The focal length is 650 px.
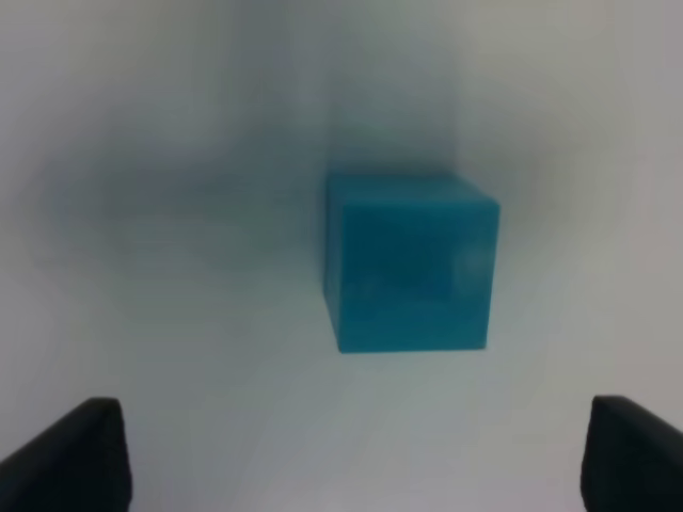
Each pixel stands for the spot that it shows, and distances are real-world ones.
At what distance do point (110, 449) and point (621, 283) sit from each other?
16.2cm

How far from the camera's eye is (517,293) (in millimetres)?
205

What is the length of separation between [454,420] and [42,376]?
12.8cm

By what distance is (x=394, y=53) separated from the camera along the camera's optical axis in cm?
17.9

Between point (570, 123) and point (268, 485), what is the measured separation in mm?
147

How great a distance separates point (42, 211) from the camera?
17.8cm

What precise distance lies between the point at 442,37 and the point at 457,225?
2.20 inches

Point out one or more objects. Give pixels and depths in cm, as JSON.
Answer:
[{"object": "cube", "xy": [412, 261], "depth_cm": 16.1}]

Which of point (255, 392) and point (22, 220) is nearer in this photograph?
point (22, 220)

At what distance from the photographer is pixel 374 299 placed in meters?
0.162

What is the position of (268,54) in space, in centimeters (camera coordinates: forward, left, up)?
(17.5, 2.1, 5.5)

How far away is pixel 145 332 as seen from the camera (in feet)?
0.627

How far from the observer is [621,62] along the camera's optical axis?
0.618ft

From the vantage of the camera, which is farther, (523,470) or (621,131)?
(523,470)

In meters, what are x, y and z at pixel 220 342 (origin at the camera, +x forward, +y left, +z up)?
(0.195, 0.038, -0.025)

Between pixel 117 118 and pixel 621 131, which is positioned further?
pixel 621 131

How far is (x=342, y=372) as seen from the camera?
204 millimetres

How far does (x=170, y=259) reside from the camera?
186 millimetres
